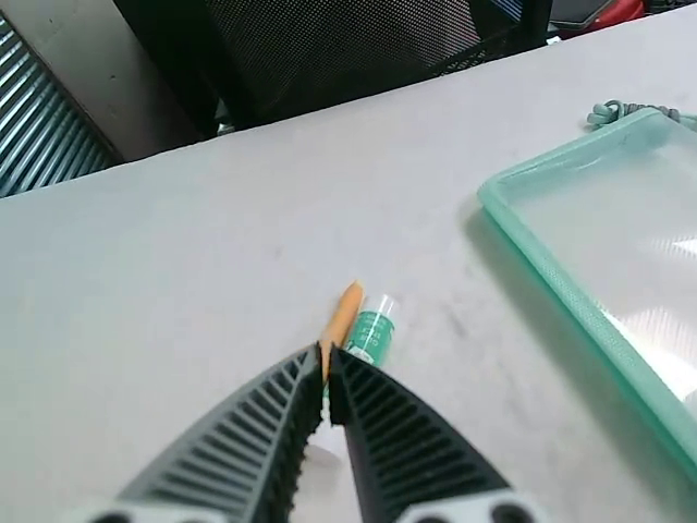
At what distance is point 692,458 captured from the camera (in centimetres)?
16.2

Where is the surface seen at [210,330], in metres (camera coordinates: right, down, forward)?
(-0.062, 0.037, 0.244)

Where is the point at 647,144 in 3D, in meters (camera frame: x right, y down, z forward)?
(0.161, -0.058, 0.258)

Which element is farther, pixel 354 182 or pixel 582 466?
pixel 354 182

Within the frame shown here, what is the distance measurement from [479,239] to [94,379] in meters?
0.199

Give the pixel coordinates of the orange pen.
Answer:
(345,311)

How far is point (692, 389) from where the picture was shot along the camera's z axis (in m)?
0.181

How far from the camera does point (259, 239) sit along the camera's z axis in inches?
10.81

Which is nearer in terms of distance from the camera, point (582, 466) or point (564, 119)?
point (582, 466)

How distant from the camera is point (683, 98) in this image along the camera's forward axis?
0.899 feet

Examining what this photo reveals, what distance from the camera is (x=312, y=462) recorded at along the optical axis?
0.636 ft

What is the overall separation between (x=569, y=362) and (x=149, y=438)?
178 mm

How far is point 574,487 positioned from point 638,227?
0.123m

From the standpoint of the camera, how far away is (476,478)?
0.085 metres

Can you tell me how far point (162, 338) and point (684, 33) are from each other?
1.182 feet

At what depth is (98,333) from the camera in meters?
0.255

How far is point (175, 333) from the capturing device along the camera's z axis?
24.6 centimetres
